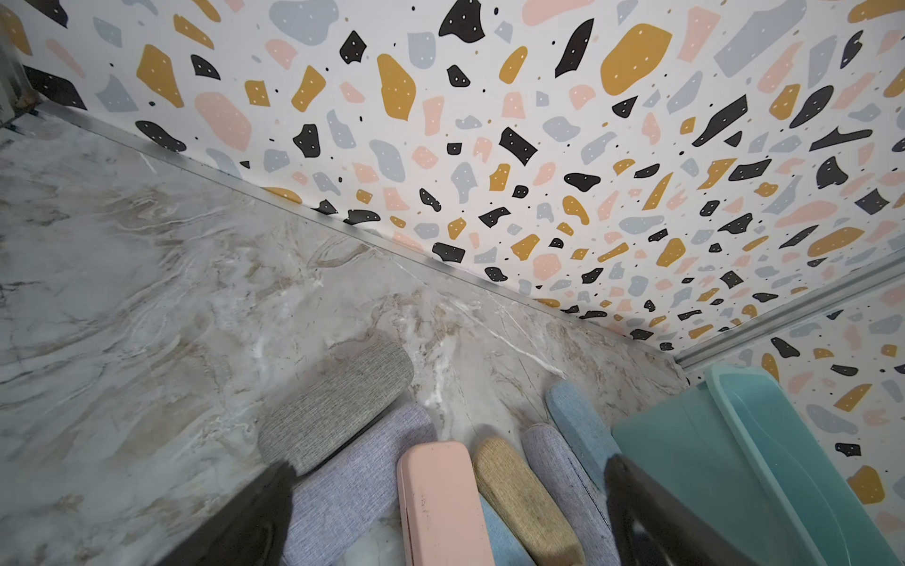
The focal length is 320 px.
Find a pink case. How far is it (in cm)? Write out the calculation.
Pixel: (440, 499)
Opposite edges: (399, 511), (481, 501)
Apparent span = sqrt((481 - 399)**2 + (511 - 501)**2) = 83 px
Physical span ~ 7.4 cm
Depth = focal length * physical span / apparent span = 320 * 7.4 / 83 = 28.5 cm
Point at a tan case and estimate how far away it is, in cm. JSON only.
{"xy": [524, 499], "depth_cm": 33.5}
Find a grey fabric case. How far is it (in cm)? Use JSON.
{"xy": [338, 396], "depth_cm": 29.4}
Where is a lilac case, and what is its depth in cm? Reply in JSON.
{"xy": [362, 470], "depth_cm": 27.4}
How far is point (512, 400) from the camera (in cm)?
43.7
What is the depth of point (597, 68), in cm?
33.4
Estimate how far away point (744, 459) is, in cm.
33.4
